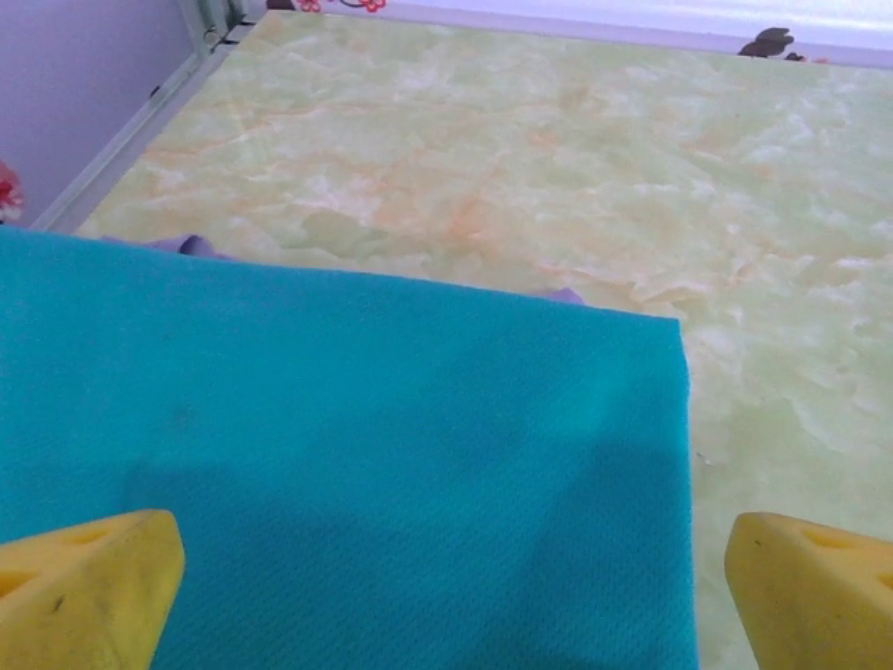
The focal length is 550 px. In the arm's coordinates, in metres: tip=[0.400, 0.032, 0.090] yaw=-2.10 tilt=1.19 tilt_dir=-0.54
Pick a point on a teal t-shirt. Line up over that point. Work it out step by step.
Teal t-shirt: at (348, 462)
Where the gripper would land: (449, 553)
Error right in the image ~ -0.024 m
Error up in the image ~ 0.019 m
Image right, in the arm's axes = (cos(yaw), sin(yaw)) = (cos(-2.10), sin(-2.10)) = (-0.505, -0.863)
Image up, in the arm's axes = (-sin(yaw), cos(yaw)) = (0.863, -0.505)
Move = error right * image right + error up * image up = -0.024 * (-0.505, -0.863) + 0.019 * (0.863, -0.505) = (0.029, 0.011) m
Target = tip + move = (0.400, 0.032) + (0.029, 0.011) = (0.429, 0.043) m
Distance to move = sqrt(0.029**2 + 0.011**2) = 0.031 m
Lined up to begin with (within 0.02 m)? 0.031 >= 0.02, so no
